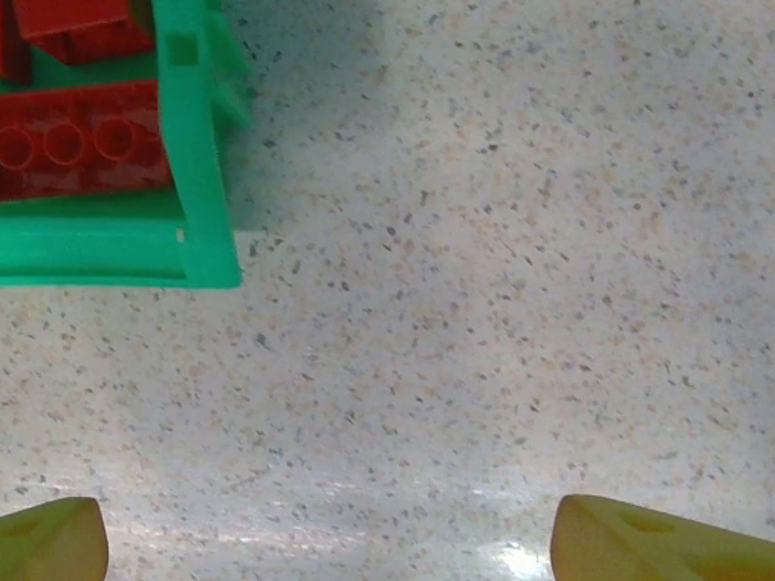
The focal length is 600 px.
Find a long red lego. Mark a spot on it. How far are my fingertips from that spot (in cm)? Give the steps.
Where the fingertips would meet: pixel (327, 528), depth: about 9.3 cm
Long red lego: pixel (69, 139), depth: about 18.2 cm
Forward = object depth - fingertip depth = 18.2 - 9.3 = 8.9 cm
Right of the fingertips: about -7.7 cm
Down from the fingertips: about -8.5 cm
Total distance = sqrt(forward^2 + right^2 + down^2) = sqrt(8.9^2 + (-7.7)^2 + (-8.5)^2) = 14.5 cm
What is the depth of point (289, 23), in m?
0.197
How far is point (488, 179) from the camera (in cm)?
20.1
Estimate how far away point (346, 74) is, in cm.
19.8
